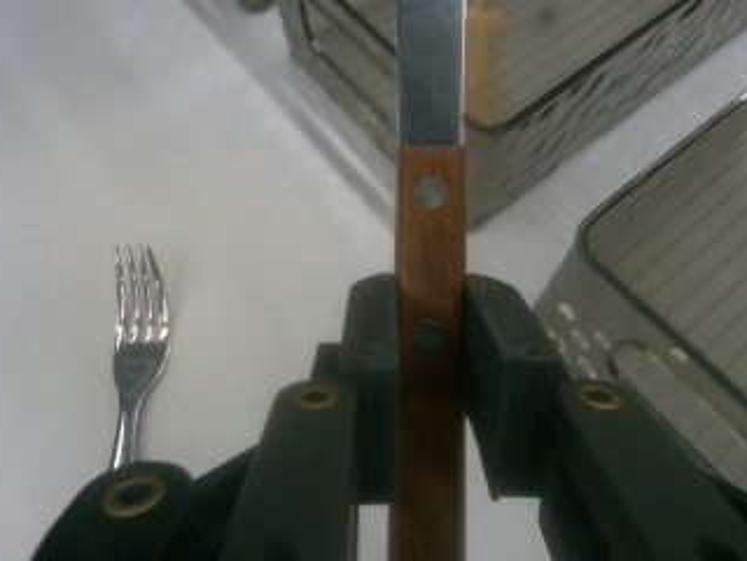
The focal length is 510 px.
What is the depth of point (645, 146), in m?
0.254
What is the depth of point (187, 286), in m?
0.232
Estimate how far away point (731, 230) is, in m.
0.235
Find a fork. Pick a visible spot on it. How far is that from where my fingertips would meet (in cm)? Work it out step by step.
Where the fingertips would meet: at (424, 310), depth ≈ 11.2 cm
Fork: at (143, 337), depth ≈ 22.3 cm
Ahead = object depth − fingertip depth = 22.3 − 11.2 = 11.1 cm
Right of the fingertips ≈ -11.5 cm
Down from the fingertips ≈ 1.9 cm
Straight-line distance = √(ahead² + right² + down²) = √(11.1² + (-11.5)² + 1.9²) = 16.1 cm
